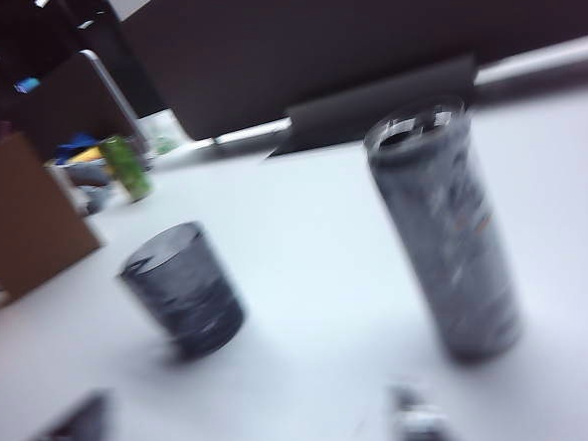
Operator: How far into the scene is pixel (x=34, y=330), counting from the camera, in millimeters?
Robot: 642mm
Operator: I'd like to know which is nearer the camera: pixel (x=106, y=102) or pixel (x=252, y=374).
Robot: pixel (x=252, y=374)
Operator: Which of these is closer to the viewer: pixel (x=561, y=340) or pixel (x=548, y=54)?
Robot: pixel (x=561, y=340)
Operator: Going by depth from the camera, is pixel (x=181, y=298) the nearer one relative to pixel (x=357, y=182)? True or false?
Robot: true
